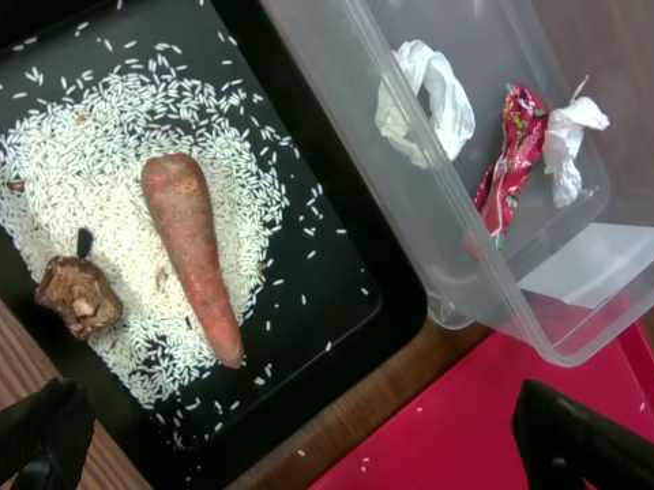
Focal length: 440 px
What lateral and vertical jog brings the TCP onto the line toward the carrot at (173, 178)?

6.6 cm to the left; 0.4 cm up.

would 35 cm of forward travel leave the gripper short of the carrot
Reply YES or NO.

NO.

